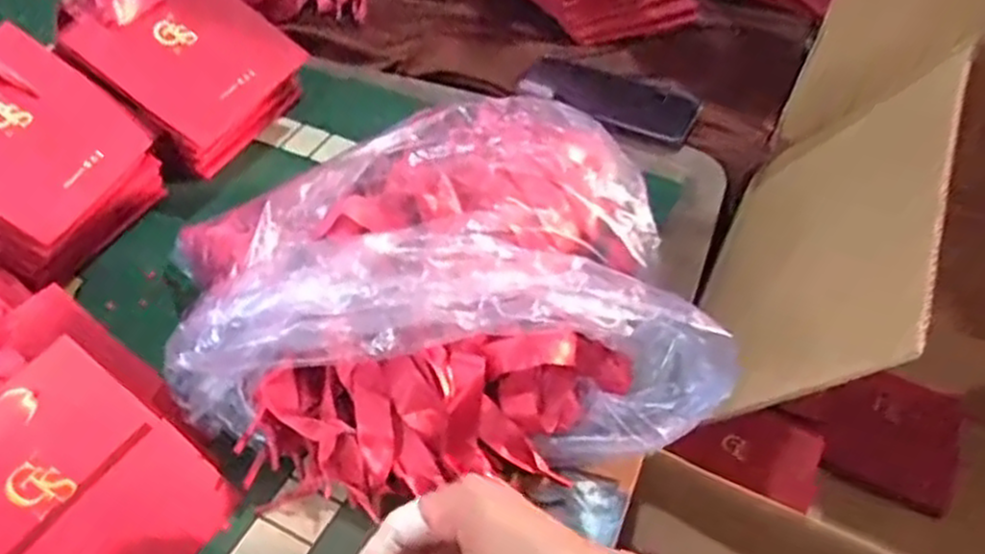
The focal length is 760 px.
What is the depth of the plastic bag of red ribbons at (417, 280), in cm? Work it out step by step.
Endpoints: (185, 412), (643, 183)
Physical size ≈ 32.5 cm
Size in the image = √((643 − 185)² + (412 − 183)²) = 512 px
Distance from the camera = focal length × physical size ÷ size in the image = 760 × 32.5 ÷ 512 = 48.2 cm
